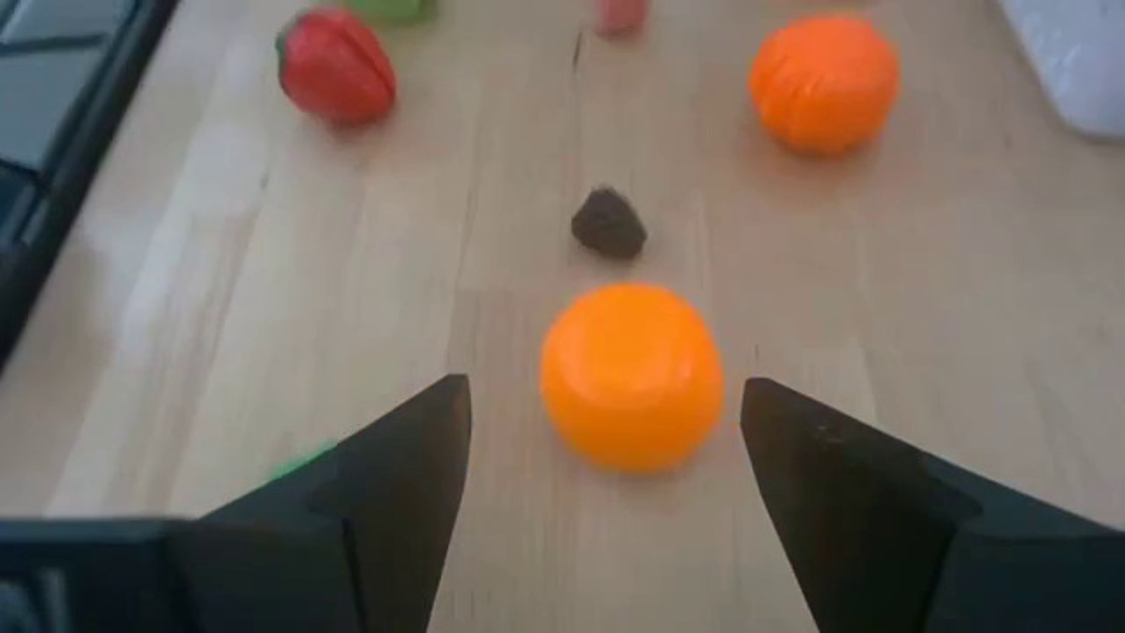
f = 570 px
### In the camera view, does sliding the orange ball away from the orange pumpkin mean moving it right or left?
left

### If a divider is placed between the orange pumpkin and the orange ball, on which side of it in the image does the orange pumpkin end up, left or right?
right

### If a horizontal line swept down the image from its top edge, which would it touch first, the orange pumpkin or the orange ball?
the orange pumpkin

